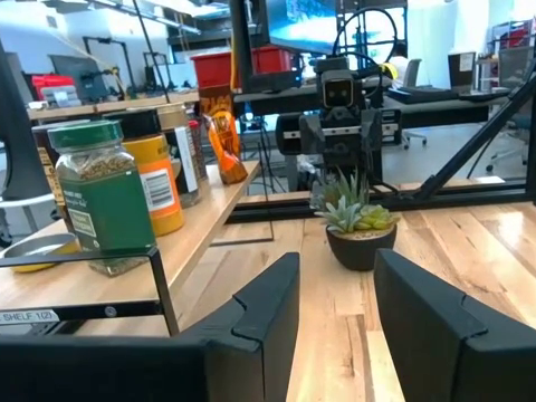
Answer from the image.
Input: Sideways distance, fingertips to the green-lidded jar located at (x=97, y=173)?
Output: From here, 0.152m left.
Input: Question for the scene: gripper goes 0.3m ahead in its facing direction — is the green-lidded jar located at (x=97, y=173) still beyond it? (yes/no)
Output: No.
